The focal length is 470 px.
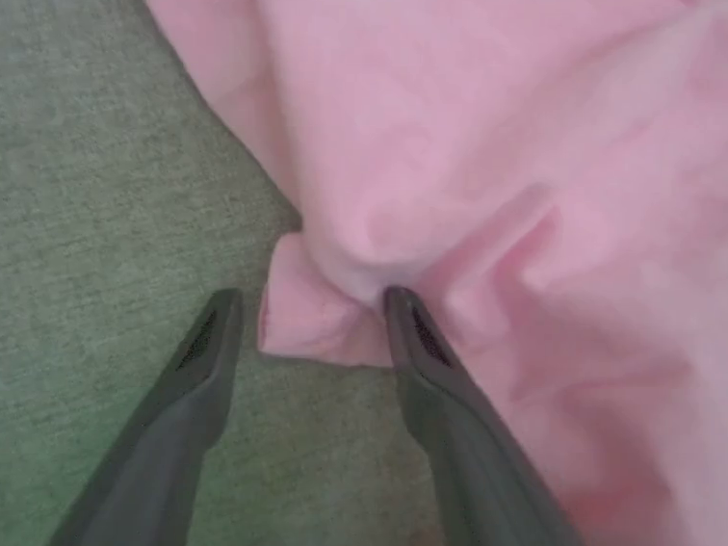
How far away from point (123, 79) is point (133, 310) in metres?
0.045

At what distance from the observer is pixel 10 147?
0.078 meters

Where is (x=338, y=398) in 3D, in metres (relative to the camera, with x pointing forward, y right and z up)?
(0.099, -0.005, -0.026)

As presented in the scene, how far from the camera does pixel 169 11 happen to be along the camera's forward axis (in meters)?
0.088

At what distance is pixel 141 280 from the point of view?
0.086 meters

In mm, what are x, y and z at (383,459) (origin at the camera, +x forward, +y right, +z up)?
(103, 4, -40)

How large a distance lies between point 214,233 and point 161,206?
0.011m

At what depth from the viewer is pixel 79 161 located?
0.082 metres

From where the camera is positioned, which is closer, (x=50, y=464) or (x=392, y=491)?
(x=50, y=464)

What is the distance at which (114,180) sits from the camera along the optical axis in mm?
84

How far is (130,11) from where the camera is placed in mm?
85

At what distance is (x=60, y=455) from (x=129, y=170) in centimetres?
5.6

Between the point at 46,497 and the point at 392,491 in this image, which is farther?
the point at 392,491

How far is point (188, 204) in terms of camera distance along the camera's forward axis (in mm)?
88

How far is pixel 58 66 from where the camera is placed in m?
0.081

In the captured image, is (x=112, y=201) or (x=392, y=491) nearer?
(x=112, y=201)

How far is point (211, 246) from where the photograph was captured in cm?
9.0

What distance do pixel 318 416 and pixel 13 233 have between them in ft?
0.228

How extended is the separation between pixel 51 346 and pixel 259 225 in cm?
4.6

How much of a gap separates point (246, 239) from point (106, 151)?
31mm

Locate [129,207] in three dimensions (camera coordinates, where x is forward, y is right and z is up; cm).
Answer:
(8.5, -4.5, 1.3)
